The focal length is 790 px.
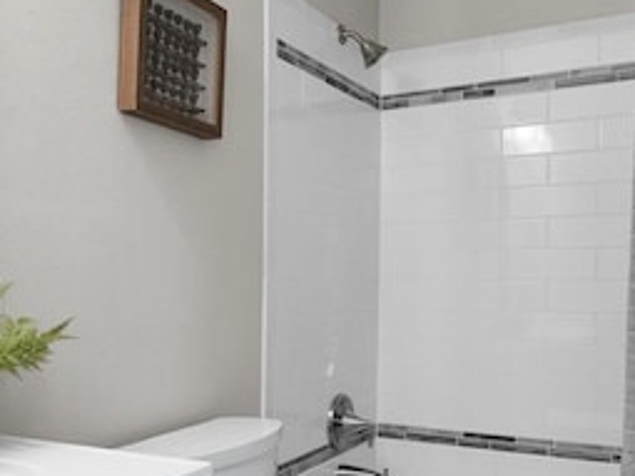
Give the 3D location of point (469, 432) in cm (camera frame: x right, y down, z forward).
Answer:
(52, 67, 268)

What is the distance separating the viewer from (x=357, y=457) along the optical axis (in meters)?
2.67

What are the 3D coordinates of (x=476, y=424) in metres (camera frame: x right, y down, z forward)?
(0.54, 0.64, 2.68)

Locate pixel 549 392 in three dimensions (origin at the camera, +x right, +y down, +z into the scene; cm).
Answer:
(75, 51, 258)

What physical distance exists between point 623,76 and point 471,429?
48.7 inches

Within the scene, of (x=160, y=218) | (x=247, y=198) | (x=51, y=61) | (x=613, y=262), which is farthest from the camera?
(x=613, y=262)

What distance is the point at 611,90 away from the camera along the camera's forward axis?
8.48 feet

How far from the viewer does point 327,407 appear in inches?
97.2

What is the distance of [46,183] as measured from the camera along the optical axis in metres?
1.47

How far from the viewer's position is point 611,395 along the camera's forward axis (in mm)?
2489

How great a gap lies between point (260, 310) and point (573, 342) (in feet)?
3.54

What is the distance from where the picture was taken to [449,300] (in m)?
2.77

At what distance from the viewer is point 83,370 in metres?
1.53

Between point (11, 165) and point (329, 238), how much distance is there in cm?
128

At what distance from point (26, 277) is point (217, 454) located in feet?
1.62

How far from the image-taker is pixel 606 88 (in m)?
2.59

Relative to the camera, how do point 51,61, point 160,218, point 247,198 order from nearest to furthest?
point 51,61, point 160,218, point 247,198

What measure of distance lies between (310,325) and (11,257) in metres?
1.16

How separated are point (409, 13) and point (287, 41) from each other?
0.80 meters

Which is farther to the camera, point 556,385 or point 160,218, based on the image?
point 556,385

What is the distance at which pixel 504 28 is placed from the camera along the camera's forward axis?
2.78 metres

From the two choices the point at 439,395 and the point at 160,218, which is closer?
the point at 160,218
